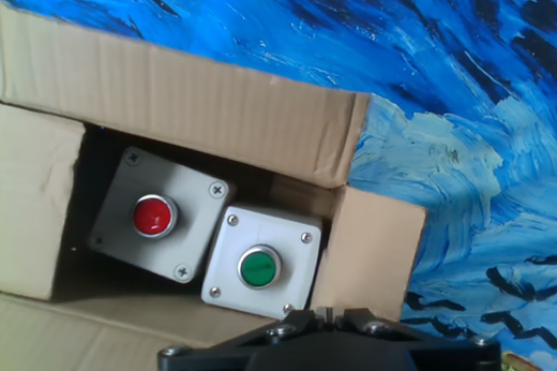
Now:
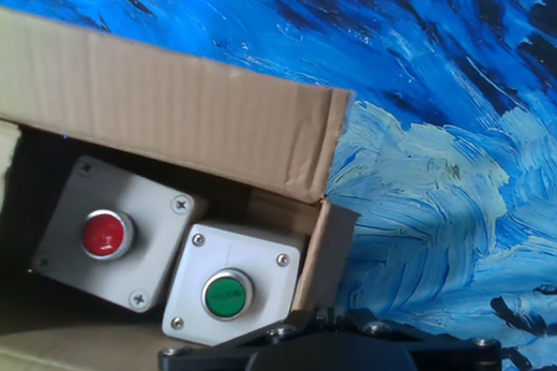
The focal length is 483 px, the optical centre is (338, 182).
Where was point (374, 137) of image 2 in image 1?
[381, 126]
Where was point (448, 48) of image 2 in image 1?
[447, 43]
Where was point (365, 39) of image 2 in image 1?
[372, 35]
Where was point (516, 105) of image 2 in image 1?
[510, 94]
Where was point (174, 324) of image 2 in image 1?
[212, 293]
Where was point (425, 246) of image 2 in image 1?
[428, 223]
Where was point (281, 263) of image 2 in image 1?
[304, 240]
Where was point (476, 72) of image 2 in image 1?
[473, 65]
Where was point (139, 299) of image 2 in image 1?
[183, 272]
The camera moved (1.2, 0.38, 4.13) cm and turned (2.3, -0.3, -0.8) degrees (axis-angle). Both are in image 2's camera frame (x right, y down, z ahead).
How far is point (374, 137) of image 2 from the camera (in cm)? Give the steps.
Same point in image 1: (381, 126)
Lens distortion: small
Corrected for the turn = (381, 126) rotated by (-2.3, 0.3, 0.8) degrees = (384, 146)
Disparity in x = 384 − 374 = 10 px
Pixels from centre = 384 − 338 = 46 px
Depth = (focal length × move right − pixels from centre × move ahead) / disparity = (483 × 1.2 − 46 × 4.13) / 10 = (579.6 − 189.98) / 10 = 389.62 / 10 = 39.0 cm
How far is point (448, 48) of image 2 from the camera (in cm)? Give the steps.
Same point in image 1: (447, 43)
Lens distortion: small
Corrected for the turn = (447, 43) rotated by (-2.3, 0.3, 0.8) degrees = (450, 65)
Disparity in y = 65 − 48 = 17 px
Pixels from centre = 65 − 182 = -117 px
Depth = (focal length × move down − pixels from centre × move ahead) / disparity = (483 × 0.38 − (-117) × 4.13) / 17 = (183.54 − (-483.21)) / 17 = 666.75 / 17 = 39.2 cm
